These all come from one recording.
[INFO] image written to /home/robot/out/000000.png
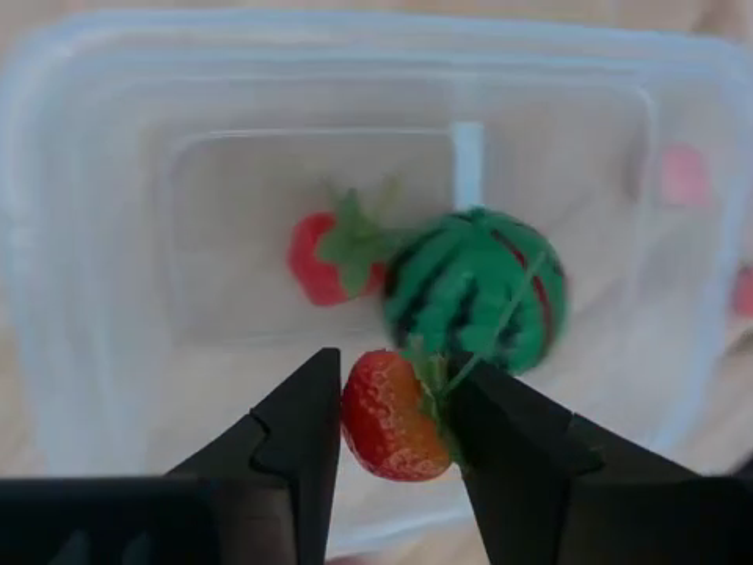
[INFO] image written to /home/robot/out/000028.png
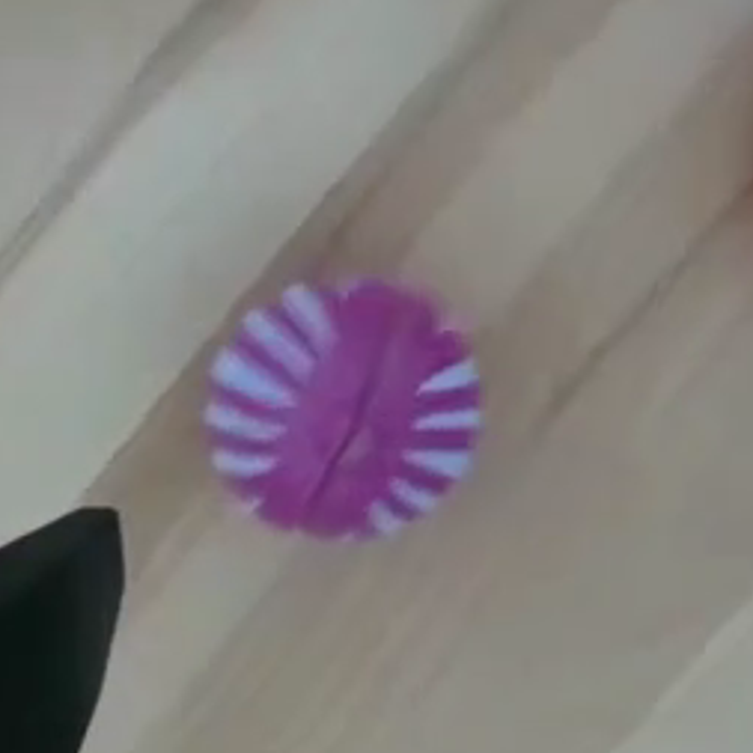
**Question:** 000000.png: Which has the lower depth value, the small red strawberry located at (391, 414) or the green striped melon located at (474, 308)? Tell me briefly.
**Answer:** The small red strawberry.

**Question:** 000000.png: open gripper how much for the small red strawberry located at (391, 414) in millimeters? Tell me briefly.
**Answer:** Close to 16 millimetres.

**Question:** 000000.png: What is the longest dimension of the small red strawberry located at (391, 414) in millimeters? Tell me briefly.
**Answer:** 25 millimetres or so.

